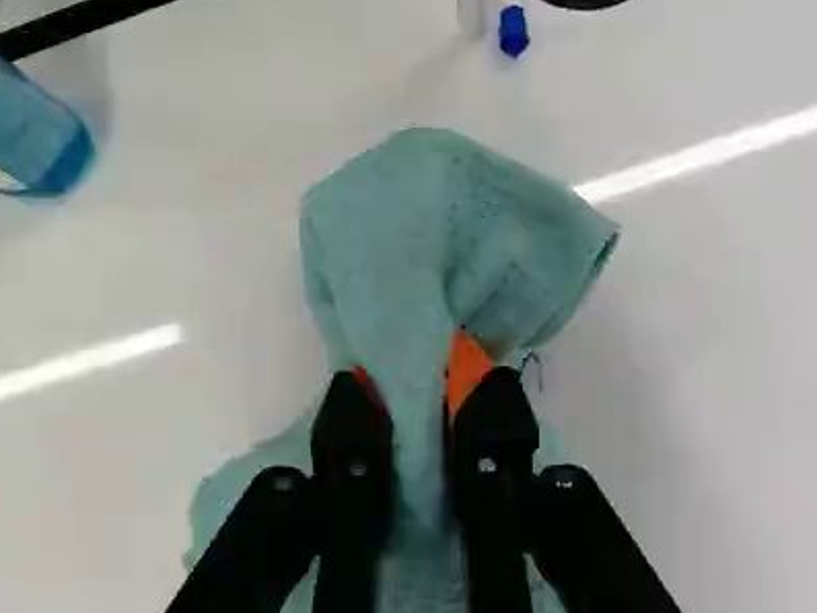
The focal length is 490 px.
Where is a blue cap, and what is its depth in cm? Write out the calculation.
Position in the image: (515, 40)
Edge pixels: (507, 6), (517, 57)
Size in pixels = √((517 − 507)² + (57 − 6)²) = 52 px
Actual size ≈ 3.0 cm
Distance from the camera = focal length × actual size / size in pixels = 490 × 3.0 / 52 = 28.3 cm
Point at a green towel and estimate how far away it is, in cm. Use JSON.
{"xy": [433, 235], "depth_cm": 14.1}
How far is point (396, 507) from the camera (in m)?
0.118
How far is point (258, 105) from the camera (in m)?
0.322
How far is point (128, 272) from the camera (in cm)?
29.3
